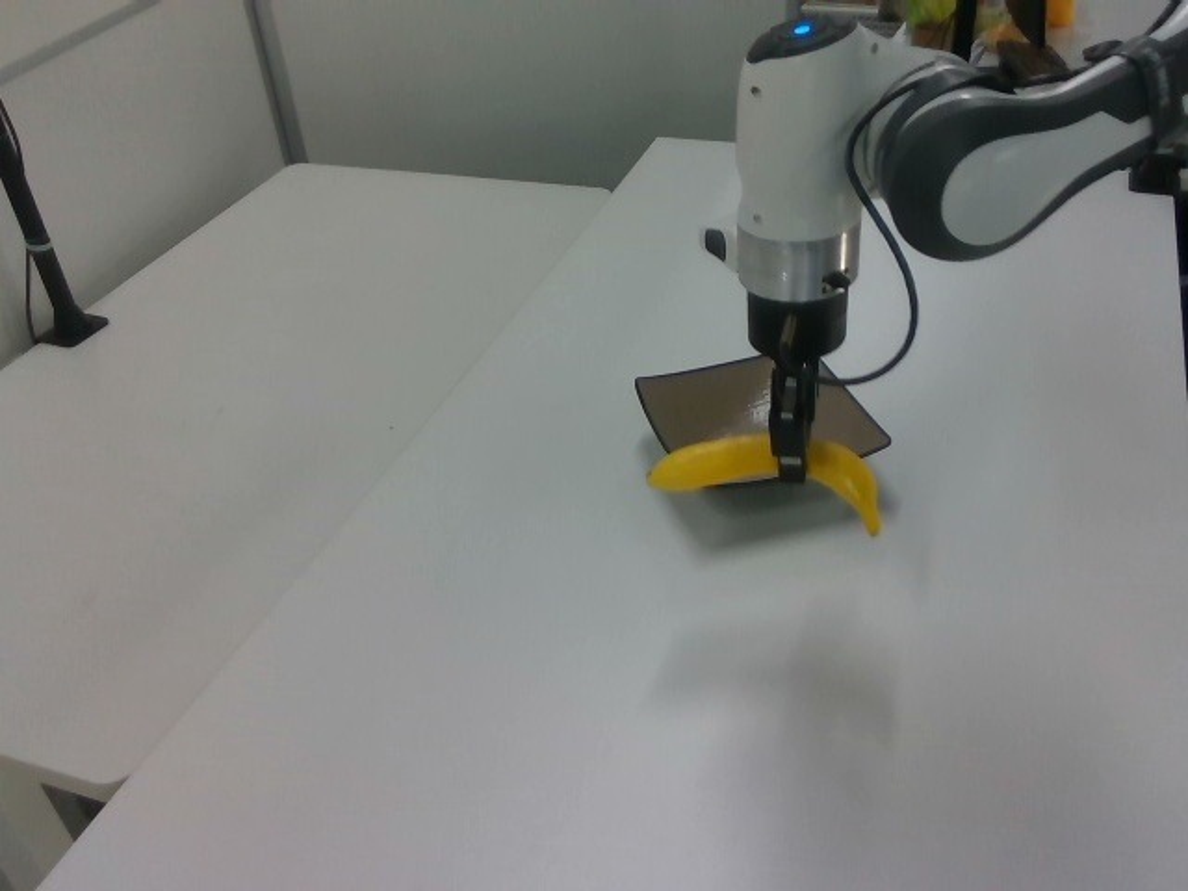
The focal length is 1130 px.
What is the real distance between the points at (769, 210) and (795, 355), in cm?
11.7
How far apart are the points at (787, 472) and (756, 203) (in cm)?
23.9
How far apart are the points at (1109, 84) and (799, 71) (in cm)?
18.2
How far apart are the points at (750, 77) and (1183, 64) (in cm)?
25.6
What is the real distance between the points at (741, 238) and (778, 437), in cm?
15.6
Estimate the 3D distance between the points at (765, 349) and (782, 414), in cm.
5.1
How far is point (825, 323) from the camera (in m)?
0.829
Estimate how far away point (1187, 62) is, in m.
0.667
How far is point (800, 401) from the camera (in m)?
0.872
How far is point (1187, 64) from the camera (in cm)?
66.7
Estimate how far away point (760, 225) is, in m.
0.787
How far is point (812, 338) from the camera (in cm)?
83.3
